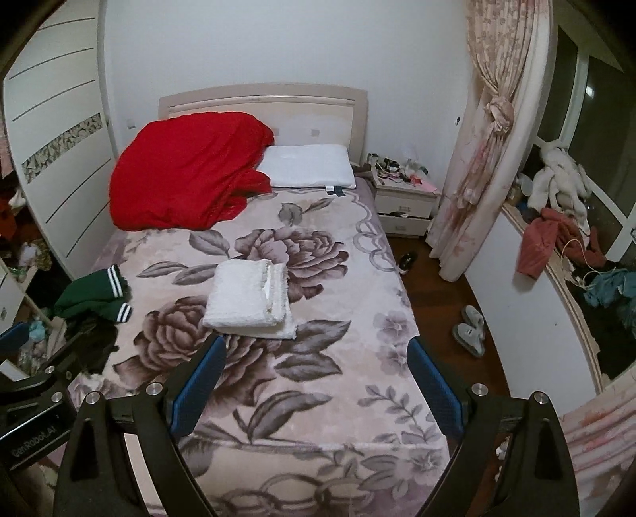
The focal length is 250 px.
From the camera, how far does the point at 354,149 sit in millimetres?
1447

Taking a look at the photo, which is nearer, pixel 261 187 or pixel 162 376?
pixel 162 376

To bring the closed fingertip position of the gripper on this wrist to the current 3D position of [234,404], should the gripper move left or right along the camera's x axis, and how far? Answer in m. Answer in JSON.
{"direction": "left", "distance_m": 0.214}

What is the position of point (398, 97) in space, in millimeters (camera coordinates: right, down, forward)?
(542, -1145, 1220)

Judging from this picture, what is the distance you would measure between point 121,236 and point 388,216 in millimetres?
1602

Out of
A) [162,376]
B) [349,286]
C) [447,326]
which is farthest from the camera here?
[447,326]

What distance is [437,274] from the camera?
154.9 centimetres

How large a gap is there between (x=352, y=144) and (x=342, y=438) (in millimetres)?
1558

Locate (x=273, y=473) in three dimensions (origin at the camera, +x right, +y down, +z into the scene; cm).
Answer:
(-10.0, 48.4, 44.3)

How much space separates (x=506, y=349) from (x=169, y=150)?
2105mm

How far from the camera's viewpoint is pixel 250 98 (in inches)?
45.58

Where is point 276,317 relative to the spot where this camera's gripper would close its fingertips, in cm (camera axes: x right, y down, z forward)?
(-10.6, 8.4, 52.7)

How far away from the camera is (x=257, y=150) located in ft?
3.93

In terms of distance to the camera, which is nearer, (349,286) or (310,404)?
(310,404)

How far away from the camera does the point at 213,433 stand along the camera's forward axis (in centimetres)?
48.9

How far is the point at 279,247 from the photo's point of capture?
0.97 metres

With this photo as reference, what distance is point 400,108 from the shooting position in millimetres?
1281

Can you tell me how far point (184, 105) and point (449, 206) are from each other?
1.85 metres

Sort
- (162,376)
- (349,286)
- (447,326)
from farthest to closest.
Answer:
(447,326), (349,286), (162,376)

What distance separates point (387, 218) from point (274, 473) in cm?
153.5

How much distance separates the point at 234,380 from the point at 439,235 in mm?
1531

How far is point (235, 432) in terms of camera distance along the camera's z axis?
502 millimetres

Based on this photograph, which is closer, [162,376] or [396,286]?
[162,376]

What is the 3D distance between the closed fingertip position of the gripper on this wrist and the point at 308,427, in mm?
543

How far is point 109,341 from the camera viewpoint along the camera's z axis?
0.59 m

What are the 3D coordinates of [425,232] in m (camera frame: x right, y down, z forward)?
(0.827, -0.311, 1.681)

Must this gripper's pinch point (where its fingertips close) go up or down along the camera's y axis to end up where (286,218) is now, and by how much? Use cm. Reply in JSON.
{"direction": "up", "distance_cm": 28.4}
